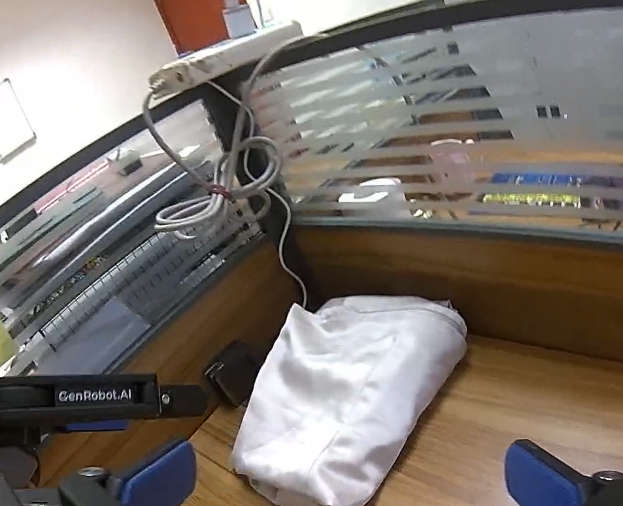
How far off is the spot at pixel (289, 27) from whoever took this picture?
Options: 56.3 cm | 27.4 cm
56.3 cm
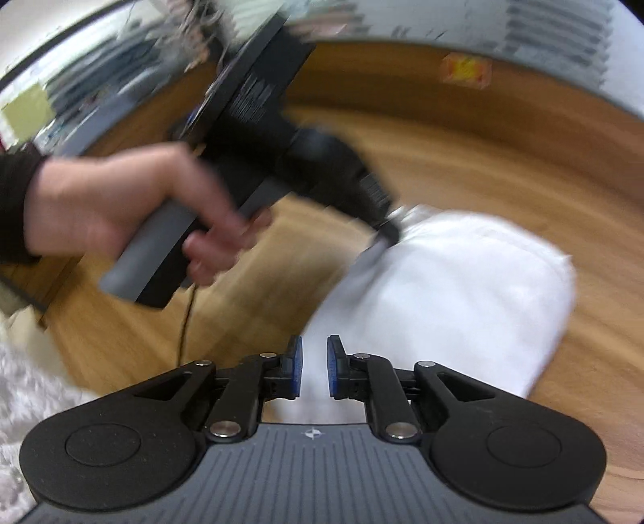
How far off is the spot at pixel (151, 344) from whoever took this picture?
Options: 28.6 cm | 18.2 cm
28.6 cm
